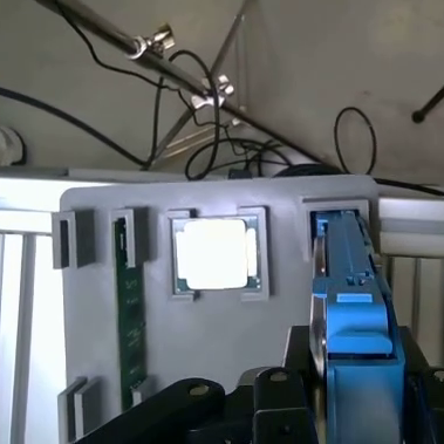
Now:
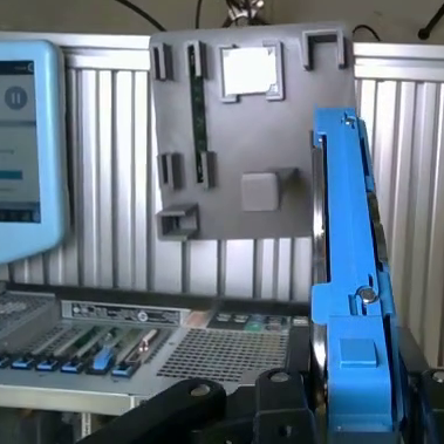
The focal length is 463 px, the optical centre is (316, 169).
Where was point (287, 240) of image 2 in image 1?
out of view
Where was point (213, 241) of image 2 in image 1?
out of view
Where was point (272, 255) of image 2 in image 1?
out of view
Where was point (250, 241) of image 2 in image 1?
out of view
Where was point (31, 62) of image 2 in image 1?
out of view
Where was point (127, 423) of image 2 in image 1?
on the gripper
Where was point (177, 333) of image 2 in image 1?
out of view
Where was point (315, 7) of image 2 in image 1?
[297, 86]
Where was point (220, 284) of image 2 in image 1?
out of view
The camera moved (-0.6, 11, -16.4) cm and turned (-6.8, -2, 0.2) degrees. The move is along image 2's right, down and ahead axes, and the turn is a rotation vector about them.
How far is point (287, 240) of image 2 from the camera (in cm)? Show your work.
In image 1: out of view, so can't triangulate
Depth ≈ 48.8 cm
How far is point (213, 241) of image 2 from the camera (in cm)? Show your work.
In image 1: out of view, so can't triangulate
Depth ≈ 49.1 cm
